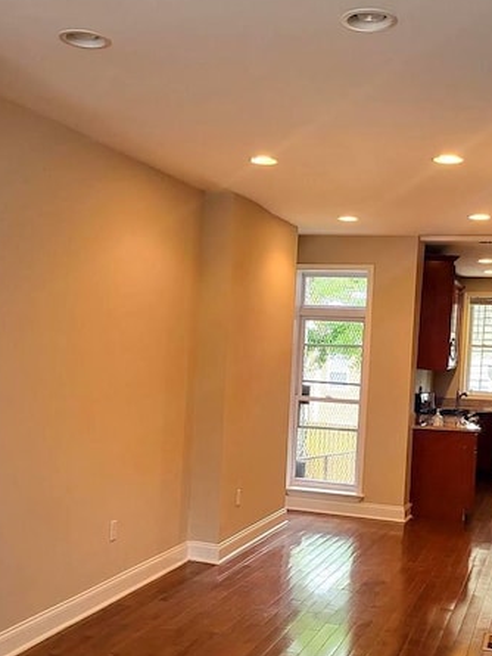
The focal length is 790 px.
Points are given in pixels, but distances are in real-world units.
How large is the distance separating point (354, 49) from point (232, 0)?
1.73 feet

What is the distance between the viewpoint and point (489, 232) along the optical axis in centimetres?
661

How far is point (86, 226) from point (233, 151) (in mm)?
891

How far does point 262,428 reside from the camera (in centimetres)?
630

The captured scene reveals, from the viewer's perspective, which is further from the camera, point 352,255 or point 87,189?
point 352,255

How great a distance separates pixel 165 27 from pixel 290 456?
5.41 metres

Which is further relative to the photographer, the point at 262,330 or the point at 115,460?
the point at 262,330

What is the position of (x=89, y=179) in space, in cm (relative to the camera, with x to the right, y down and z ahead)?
(-82, -77, 434)

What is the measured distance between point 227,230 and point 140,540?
217 centimetres

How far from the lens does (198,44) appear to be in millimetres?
2950

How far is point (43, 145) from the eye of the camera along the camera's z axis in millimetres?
3972

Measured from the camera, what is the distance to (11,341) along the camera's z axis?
3757mm

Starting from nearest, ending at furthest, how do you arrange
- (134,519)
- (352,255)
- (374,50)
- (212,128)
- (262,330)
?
(374,50), (212,128), (134,519), (262,330), (352,255)

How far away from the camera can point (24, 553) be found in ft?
12.8

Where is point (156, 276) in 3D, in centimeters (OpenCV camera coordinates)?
(-55, -31, 505)

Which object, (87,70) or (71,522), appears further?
(71,522)

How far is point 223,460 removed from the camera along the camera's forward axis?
5.54 meters

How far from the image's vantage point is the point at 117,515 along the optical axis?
15.4ft

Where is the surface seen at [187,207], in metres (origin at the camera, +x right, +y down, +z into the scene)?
(-0.38, -0.79, 5.41)

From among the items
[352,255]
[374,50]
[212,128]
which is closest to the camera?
[374,50]

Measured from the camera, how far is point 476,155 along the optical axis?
4187 mm

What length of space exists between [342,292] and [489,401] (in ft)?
12.5

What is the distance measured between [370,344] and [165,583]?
3176mm
